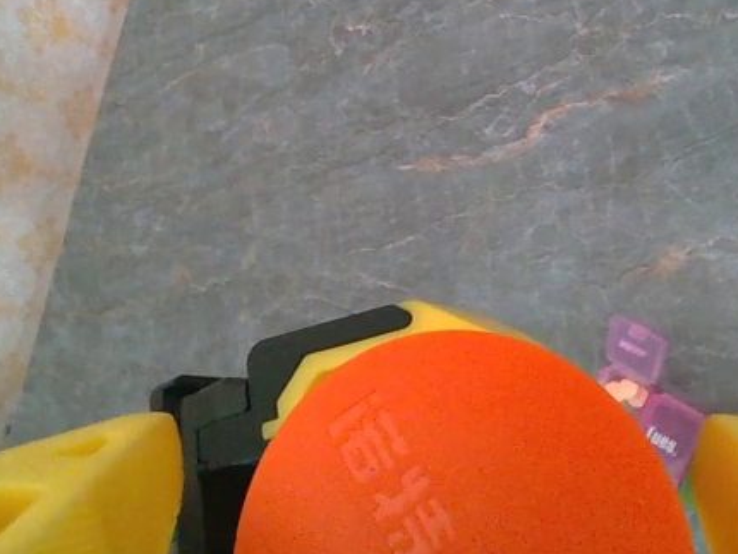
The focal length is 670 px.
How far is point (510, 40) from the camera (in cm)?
43.5
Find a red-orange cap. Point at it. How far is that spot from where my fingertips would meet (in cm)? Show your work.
Where the fingertips would meet: pixel (440, 447), depth ≈ 9.3 cm
Red-orange cap: pixel (459, 474), depth ≈ 7.1 cm
Forward = object depth - fingertip depth = 7.1 - 9.3 = -2.2 cm
Right of the fingertips ≈ 0.2 cm
Down from the fingertips ≈ -0.6 cm
Straight-line distance = √(forward² + right² + down²) = √((-2.2)² + 0.2² + (-0.6)²) = 2.3 cm
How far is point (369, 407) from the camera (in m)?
0.08
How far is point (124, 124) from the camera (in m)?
0.62
